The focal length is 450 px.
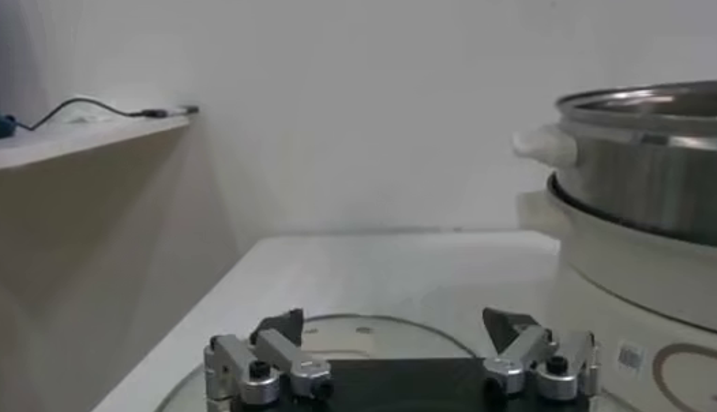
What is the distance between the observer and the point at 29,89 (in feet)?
2.449

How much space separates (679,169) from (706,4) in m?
0.471

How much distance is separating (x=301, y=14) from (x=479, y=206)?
38.5 cm

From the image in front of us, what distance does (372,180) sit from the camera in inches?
27.50

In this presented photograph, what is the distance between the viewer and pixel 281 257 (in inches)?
25.84

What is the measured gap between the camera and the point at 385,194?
0.702 metres

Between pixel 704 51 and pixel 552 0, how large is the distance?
0.682 feet

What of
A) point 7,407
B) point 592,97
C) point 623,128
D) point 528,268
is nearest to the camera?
point 623,128

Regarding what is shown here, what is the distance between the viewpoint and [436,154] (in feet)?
2.203

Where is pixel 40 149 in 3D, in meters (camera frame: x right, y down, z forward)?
(-0.320, -0.057, 0.456)

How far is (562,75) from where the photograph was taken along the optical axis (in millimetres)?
610

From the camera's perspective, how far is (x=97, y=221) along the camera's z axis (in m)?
0.793

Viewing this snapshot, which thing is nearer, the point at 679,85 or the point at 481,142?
the point at 679,85

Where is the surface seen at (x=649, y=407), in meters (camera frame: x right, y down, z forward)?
(0.195, 0.134, 0.290)

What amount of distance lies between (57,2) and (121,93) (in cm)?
16.1

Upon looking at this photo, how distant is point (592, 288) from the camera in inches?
12.77

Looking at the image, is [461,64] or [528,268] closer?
[528,268]

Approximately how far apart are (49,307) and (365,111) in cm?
71.2

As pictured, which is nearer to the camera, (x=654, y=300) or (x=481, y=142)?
(x=654, y=300)

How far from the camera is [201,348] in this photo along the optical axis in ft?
1.487

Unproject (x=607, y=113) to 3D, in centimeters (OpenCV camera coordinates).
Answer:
(15.9, -5.9, 28.0)

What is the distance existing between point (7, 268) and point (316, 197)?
61.6 centimetres

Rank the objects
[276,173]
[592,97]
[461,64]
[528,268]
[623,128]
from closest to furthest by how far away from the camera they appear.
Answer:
1. [623,128]
2. [592,97]
3. [528,268]
4. [461,64]
5. [276,173]
